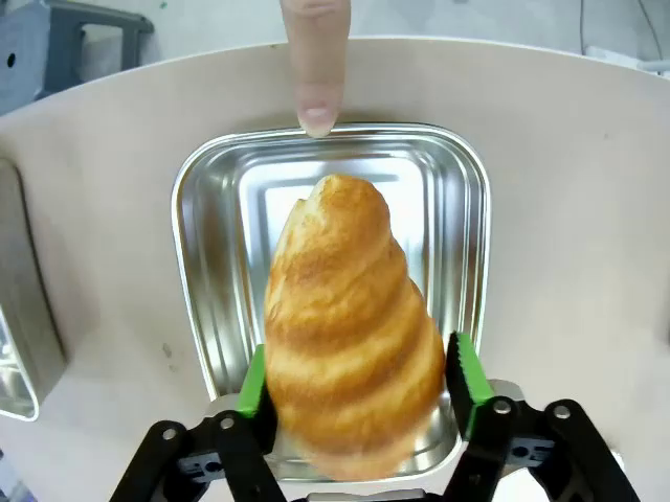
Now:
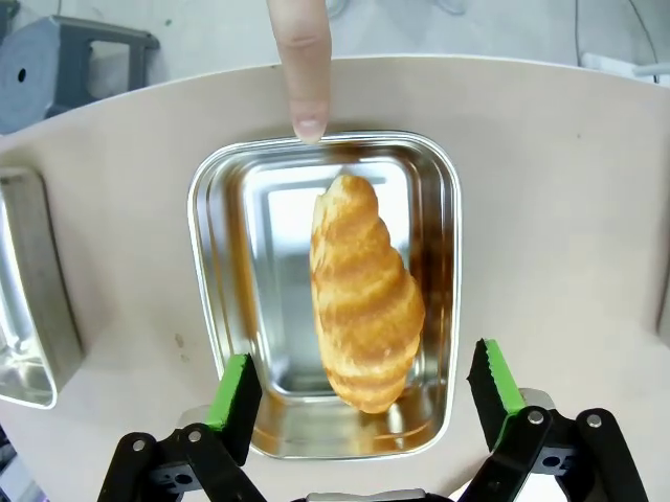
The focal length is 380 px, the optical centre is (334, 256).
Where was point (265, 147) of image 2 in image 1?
[263, 140]
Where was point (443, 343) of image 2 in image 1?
hidden
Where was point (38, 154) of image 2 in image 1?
[14, 145]
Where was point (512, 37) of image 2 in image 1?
[516, 26]
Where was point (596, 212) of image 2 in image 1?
[620, 218]
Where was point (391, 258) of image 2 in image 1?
moved
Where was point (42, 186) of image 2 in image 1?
[18, 181]
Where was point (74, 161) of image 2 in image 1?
[52, 153]
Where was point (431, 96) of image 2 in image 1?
[453, 85]
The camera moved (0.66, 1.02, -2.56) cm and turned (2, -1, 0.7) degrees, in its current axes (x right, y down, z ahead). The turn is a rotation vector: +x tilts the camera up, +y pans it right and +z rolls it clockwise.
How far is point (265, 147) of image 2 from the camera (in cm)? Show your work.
Match in image 1: (263, 140)
Lens distortion: small
Without the rotation = (263, 140) rotated by (-2, 1, -0.7) degrees = (269, 156)
Disparity in y = 156 - 147 = 9 px, too small to triangulate
Estimated depth ≈ 16.6 cm
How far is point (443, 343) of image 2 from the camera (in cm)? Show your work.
Match in image 1: hidden, so can't triangulate
Estimated depth ≈ 19.9 cm
